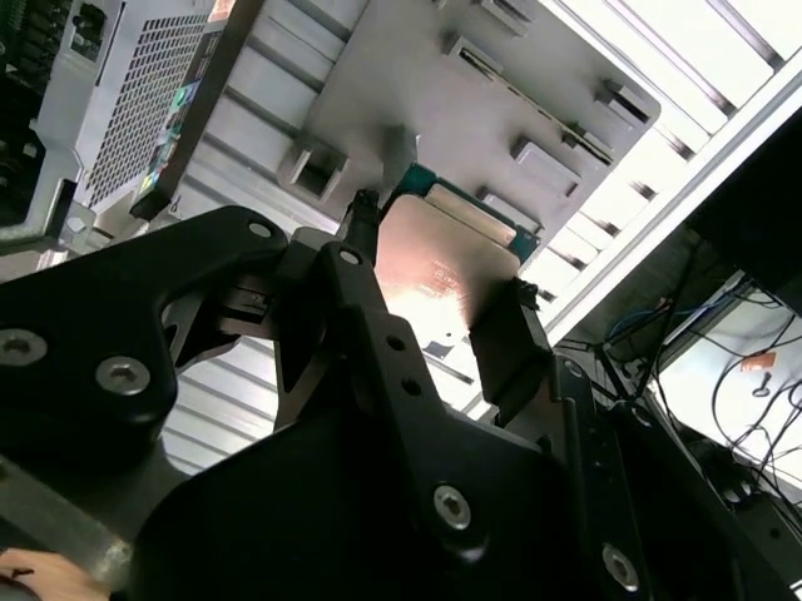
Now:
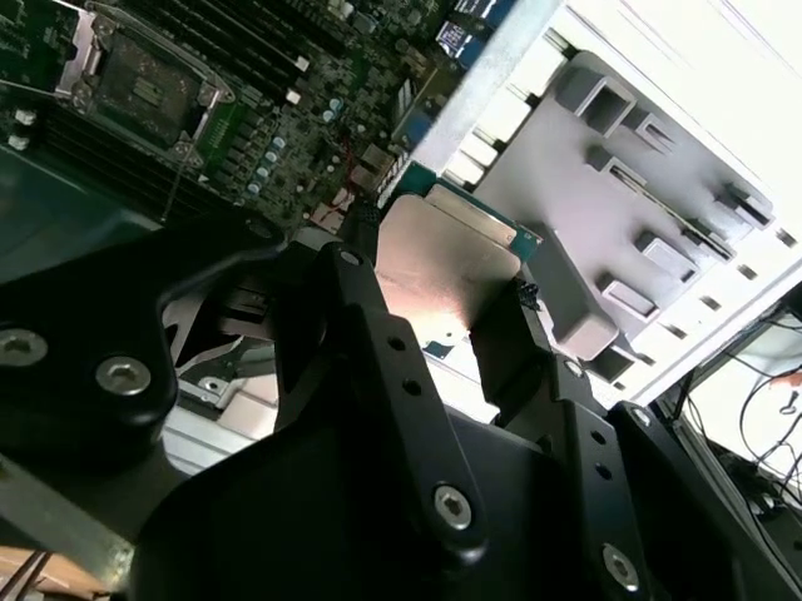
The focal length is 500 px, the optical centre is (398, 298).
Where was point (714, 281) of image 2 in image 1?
[607, 199]
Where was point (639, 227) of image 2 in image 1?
[515, 132]
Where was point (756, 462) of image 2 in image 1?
[730, 447]
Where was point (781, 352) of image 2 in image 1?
[752, 331]
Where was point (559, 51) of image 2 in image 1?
out of view
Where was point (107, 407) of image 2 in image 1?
on the gripper
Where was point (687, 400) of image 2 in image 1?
[655, 381]
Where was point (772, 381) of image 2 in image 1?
[744, 361]
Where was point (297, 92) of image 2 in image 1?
out of view
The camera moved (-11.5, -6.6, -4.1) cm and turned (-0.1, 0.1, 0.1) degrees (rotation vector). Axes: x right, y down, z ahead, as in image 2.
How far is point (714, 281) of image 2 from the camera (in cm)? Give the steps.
Same point in image 1: (607, 199)
Lens distortion: small
Without the rotation = (607, 199) rotated by (0.1, -0.1, -0.1) degrees = (606, 198)
Parallax in x = 606 - 714 = -108 px
Pixels from centre = 606 - 398 = 208 px
Depth = (focal length * move right - pixels from centre * move ahead) / parallax = (500 * (-11.5) - 208 * (-4.1)) / (-108) = (-5750 - (-852.8)) / (-108) = -4897.2 / (-108) = 45.3 cm
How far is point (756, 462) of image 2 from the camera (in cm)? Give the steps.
Same point in image 1: (730, 447)
Lens distortion: small
Without the rotation = (730, 447) rotated by (0.1, -0.1, -0.1) degrees = (729, 445)
Parallax in x = 729 - 756 = -27 px
Pixels from centre = 729 - 398 = 331 px
Depth = (focal length * move right - pixels from centre * move ahead) / parallax = (500 * (-11.5) - 331 * (-4.1)) / (-27) = (-5750 - (-1357.1)) / (-27) = -4392.9 / (-27) = 162.7 cm
